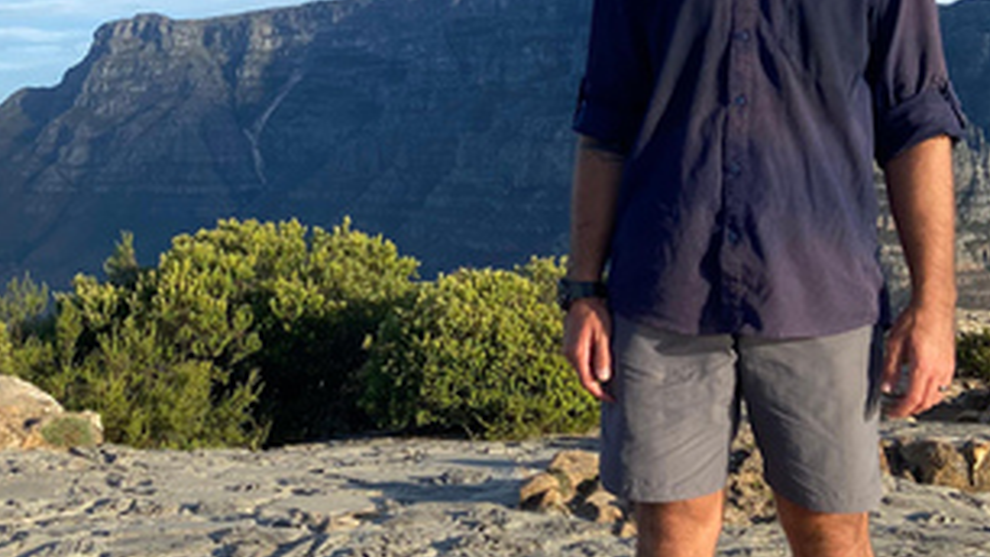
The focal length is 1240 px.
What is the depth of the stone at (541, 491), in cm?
569.5
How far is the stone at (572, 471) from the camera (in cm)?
590.6
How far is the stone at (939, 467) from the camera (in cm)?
619.5
